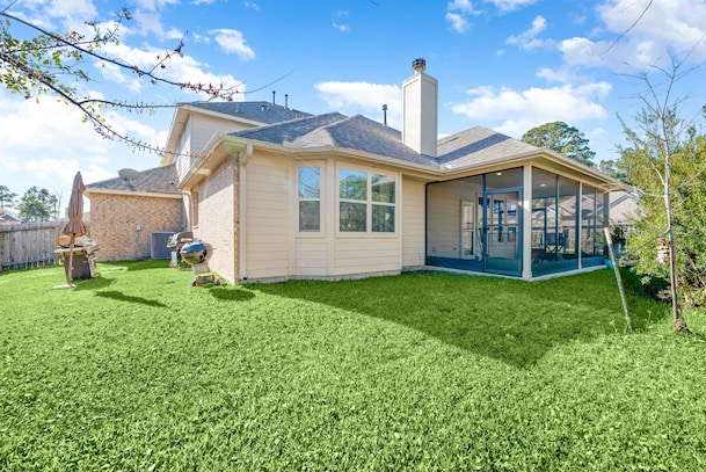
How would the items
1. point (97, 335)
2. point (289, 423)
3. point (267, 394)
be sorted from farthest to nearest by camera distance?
point (97, 335) > point (267, 394) > point (289, 423)

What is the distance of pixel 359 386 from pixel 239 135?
19.6 feet

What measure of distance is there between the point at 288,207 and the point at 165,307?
3.25 meters

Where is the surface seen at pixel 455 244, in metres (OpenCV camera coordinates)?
(3.62, 0.29, 10.51)

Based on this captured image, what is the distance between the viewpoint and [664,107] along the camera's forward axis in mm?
3800

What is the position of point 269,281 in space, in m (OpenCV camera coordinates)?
(-1.90, 1.03, 6.84)

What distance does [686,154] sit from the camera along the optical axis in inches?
196

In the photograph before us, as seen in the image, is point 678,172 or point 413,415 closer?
point 413,415

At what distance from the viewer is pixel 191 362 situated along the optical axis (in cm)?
293

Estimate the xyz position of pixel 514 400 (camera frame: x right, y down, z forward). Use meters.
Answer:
(1.23, 1.26, 2.25)

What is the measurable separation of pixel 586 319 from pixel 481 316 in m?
1.50

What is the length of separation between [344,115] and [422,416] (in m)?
10.5

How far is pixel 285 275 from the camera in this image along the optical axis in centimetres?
705

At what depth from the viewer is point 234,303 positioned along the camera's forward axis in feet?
16.6

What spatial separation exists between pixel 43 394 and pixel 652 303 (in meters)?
8.20

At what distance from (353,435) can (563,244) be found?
32.7 feet

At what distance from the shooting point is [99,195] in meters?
12.0

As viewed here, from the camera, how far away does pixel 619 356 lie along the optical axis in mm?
3046

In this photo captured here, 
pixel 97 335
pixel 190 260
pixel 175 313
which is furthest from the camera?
pixel 190 260

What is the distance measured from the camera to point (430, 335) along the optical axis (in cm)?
360

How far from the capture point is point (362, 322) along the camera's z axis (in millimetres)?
4106

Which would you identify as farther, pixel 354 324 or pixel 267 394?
pixel 354 324

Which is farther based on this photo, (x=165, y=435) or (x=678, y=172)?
(x=678, y=172)
